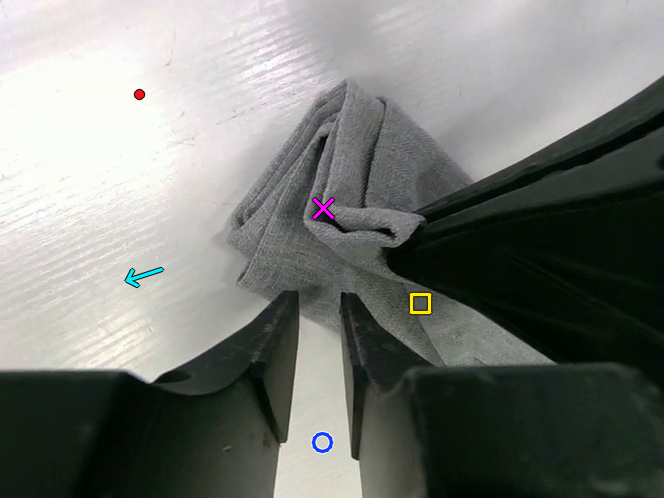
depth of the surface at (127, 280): 6.1 inches
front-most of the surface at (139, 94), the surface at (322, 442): the surface at (139, 94)
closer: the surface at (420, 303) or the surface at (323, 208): the surface at (323, 208)
